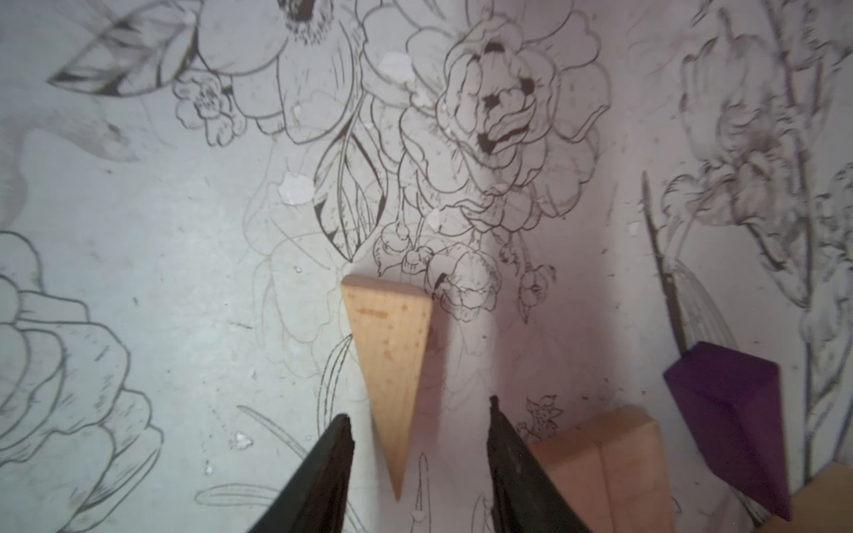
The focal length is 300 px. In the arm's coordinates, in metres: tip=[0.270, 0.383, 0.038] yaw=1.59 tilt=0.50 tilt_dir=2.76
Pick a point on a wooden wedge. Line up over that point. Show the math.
Wooden wedge: pixel (393, 352)
Spot straight below the gripper: (421, 432)
Offset right in the picture ~ -0.009 m
Offset up in the picture ~ 0.026 m
Picture right, in the arm's axes = (cos(yaw), sin(yaw)) = (cos(1.59), sin(1.59)) = (-0.019, 1.000)
Picture up, in the arm's axes = (-sin(yaw), cos(yaw)) = (-1.000, -0.019)
Move = offset right * picture right + offset up * picture up = -0.009 * (-0.019, 1.000) + 0.026 * (-1.000, -0.019) = (-0.026, -0.009) m
Goal = tip + move = (0.270, 0.383) + (-0.026, -0.009) = (0.244, 0.374) m
Distance to move = sqrt((-0.026)**2 + (-0.009)**2) = 0.028 m
Lined up already (within 0.02 m)? 0.028 >= 0.02, so no
